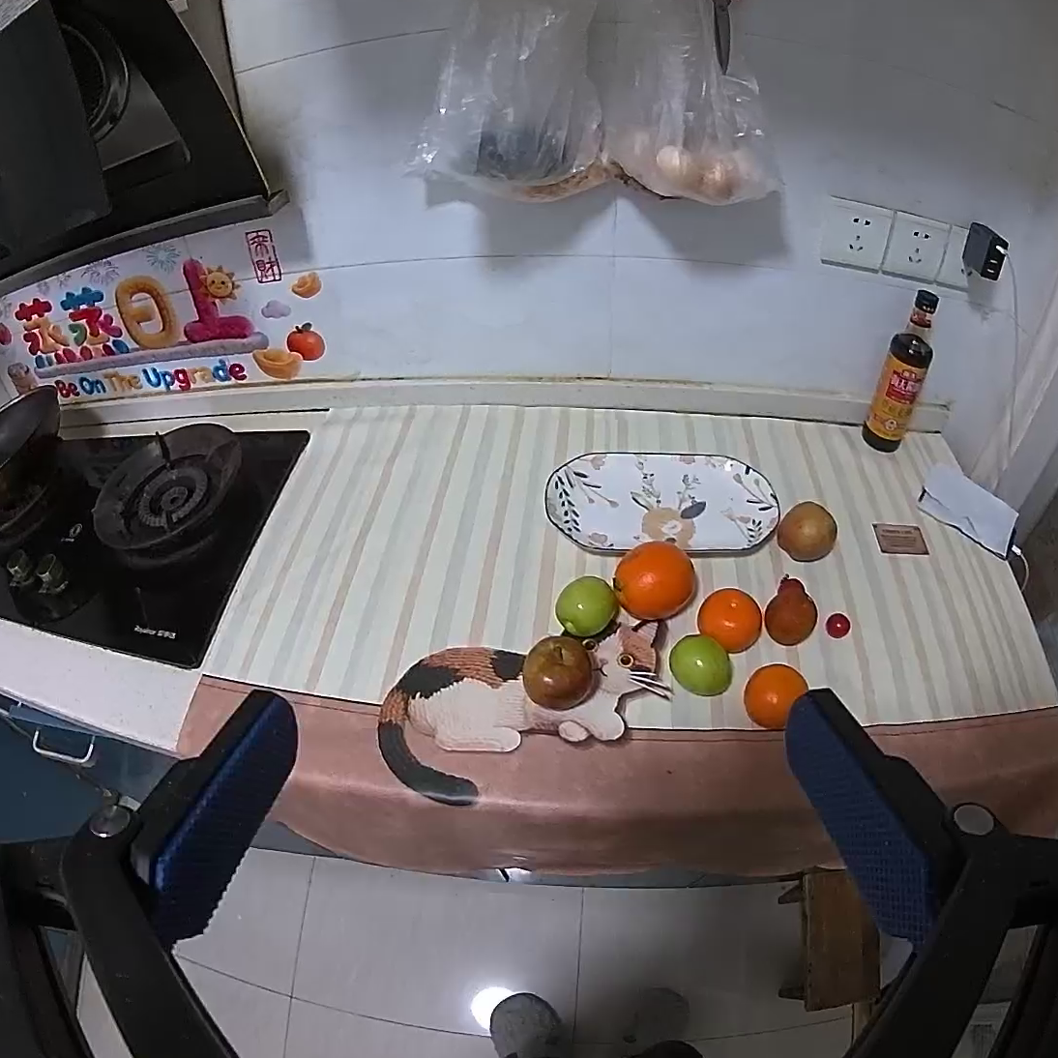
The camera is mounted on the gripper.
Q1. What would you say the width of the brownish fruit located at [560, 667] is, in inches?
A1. About 2.5 in.

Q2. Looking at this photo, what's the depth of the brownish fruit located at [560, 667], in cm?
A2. About 51.2 cm.

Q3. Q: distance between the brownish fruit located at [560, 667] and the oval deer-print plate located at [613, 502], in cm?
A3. About 25.9 cm.

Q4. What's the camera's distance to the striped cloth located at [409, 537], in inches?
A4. About 27.3 in.

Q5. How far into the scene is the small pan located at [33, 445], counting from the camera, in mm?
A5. About 694 mm.

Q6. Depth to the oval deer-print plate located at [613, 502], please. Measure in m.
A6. About 0.711 m.

